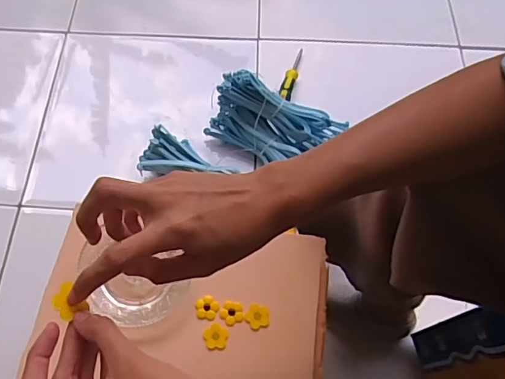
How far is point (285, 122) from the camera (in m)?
0.735
